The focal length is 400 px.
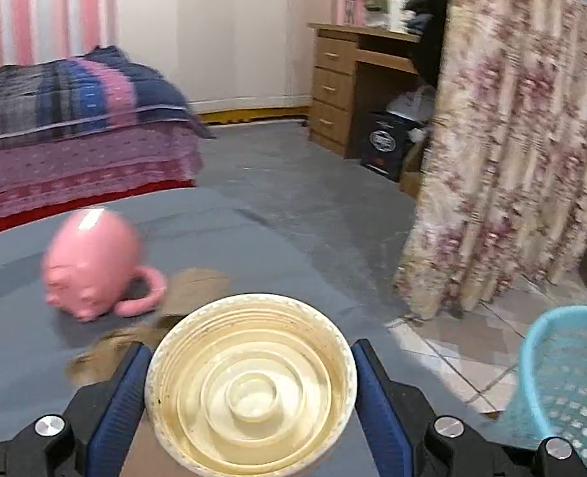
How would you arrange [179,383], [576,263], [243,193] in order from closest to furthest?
[179,383] → [576,263] → [243,193]

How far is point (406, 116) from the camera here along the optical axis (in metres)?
1.984

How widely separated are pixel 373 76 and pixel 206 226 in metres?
1.880

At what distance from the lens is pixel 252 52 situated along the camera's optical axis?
2.551 meters

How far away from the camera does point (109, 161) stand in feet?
3.539

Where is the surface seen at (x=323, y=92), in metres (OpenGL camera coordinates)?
(0.192, 0.856, -2.240)

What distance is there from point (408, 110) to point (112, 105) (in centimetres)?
150.0

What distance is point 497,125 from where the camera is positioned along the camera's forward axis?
78.6 centimetres

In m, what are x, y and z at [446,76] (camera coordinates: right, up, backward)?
(0.339, 0.351, -0.777)

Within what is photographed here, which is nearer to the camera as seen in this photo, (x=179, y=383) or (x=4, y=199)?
(x=179, y=383)

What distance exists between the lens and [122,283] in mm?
304

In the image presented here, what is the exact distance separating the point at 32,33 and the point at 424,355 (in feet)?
10.139

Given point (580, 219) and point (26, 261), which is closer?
point (26, 261)

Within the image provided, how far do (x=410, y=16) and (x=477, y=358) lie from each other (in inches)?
66.91

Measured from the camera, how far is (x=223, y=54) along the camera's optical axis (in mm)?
2455

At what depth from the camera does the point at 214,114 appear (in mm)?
2625

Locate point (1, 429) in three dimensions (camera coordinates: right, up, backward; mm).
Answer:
(-191, -128, -191)

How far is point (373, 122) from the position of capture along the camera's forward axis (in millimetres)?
2061

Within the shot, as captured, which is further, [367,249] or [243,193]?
[243,193]

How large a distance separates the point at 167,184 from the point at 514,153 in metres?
1.000

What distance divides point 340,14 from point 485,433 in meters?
3.022

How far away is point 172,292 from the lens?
0.286 m

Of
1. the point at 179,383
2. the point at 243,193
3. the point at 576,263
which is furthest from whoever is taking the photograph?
the point at 243,193
